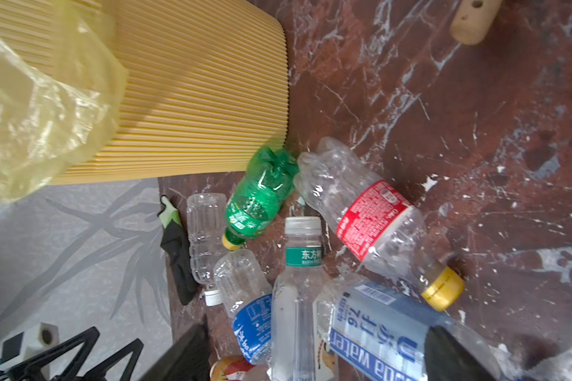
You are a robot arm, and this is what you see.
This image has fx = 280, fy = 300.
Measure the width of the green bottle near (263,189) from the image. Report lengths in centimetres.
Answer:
5.7
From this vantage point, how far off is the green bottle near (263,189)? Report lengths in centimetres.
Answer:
31.5
